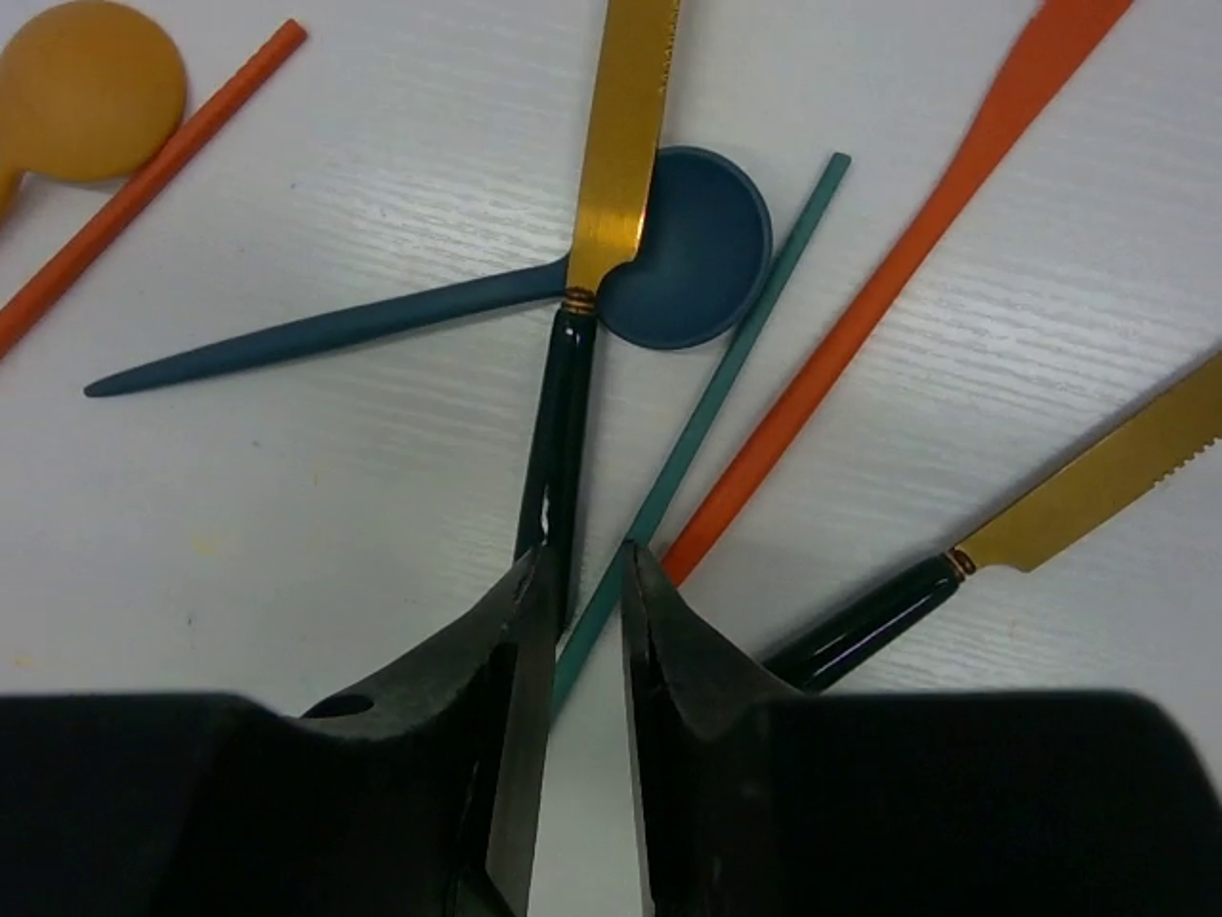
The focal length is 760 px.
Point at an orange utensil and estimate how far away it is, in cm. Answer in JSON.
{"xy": [1062, 33], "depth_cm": 15.2}
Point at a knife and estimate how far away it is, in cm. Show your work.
Location: (1177, 425)
Opposite edges: (996, 513), (1034, 569)
Size in the image = sqrt((1034 - 996)**2 + (569 - 513)**2) = 68 px
Physical size ~ 1.5 cm
Depth = focal length * physical size / size in the image = 760 * 1.5 / 68 = 16.8 cm
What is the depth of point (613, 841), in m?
0.195
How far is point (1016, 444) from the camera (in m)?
0.166
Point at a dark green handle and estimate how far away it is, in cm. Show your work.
Location: (842, 640)
Opposite edges: (854, 605), (881, 646)
Size in the image = sqrt((881 - 854)**2 + (646 - 605)**2) = 49 px
Physical size ~ 1.1 cm
Depth = focal length * physical size / size in the image = 760 * 1.1 / 49 = 17.1 cm
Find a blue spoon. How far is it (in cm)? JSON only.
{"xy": [694, 277], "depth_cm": 15.9}
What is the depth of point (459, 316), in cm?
17.6
